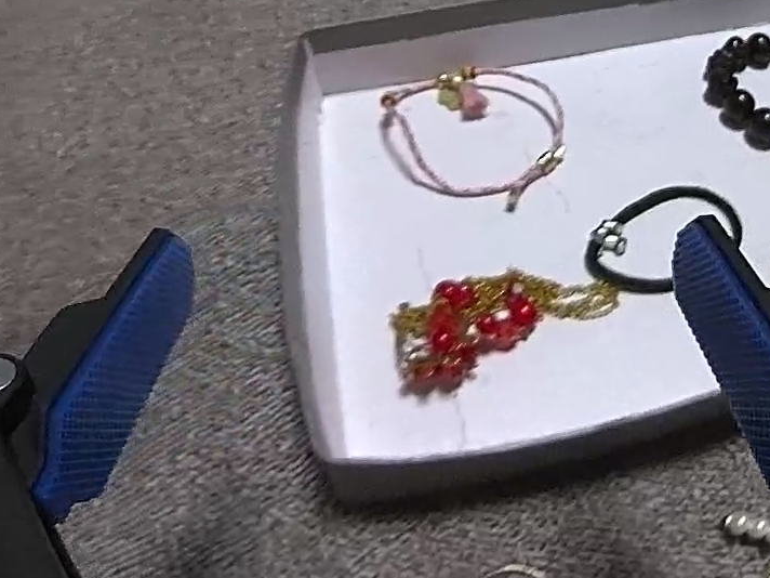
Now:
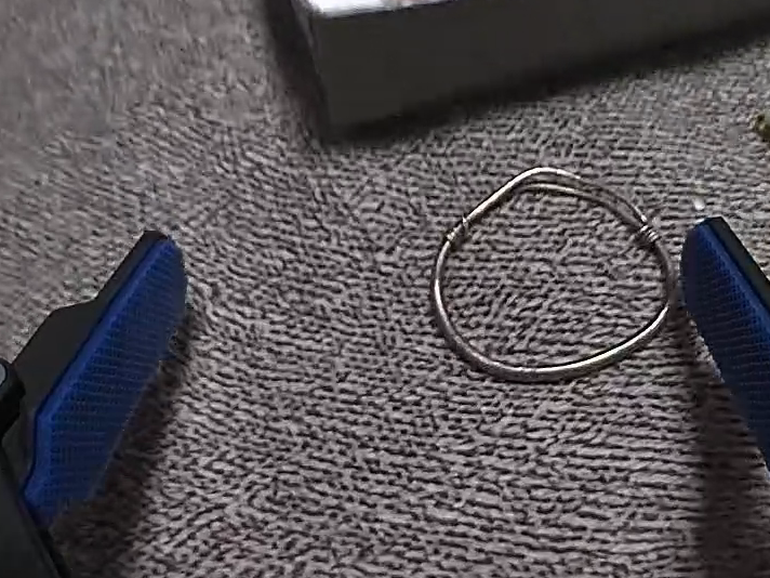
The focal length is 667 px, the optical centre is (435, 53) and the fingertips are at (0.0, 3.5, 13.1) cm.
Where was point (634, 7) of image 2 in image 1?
[619, 440]
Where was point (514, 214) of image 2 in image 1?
out of view
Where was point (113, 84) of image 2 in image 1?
[155, 424]
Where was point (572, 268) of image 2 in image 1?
out of view
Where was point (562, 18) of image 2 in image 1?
[552, 454]
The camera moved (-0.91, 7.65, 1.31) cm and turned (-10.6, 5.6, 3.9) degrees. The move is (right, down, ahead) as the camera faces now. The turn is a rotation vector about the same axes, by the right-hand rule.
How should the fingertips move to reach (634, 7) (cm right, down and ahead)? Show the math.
In image 1: (619, 440)
Lens distortion: too large to triangulate
Estimated depth: about 15.1 cm
Right of the camera = (x - centre x) * depth / focal length = (634 - 435) * 15.1 / 667 = 4.5 cm
Down from the camera = (y - centre y) * depth / focal length = (7 - 53) * 15.1 / 667 = -1.0 cm
From the fingertips = (right, down, depth) - fingertips = (4.5, -1.0, 15.1) - (0.0, 3.5, 13.1) = (4.5, -4.5, 2.0) cm
Would the fingertips close on that exact spot? no
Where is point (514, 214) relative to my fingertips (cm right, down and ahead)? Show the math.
In image 1: out of view, so can't triangulate
Estimated depth: about 13.6 cm
Right of the camera = (x - centre x) * depth / focal length = (514 - 435) * 13.6 / 667 = 1.6 cm
Down from the camera = (y - centre y) * depth / focal length = (214 - 53) * 13.6 / 667 = 3.3 cm
From the fingertips = (right, down, depth) - fingertips = (1.6, 3.3, 13.6) - (0.0, 3.5, 13.1) = (1.6, -0.2, 0.5) cm
Would the fingertips close on that exact spot? maybe
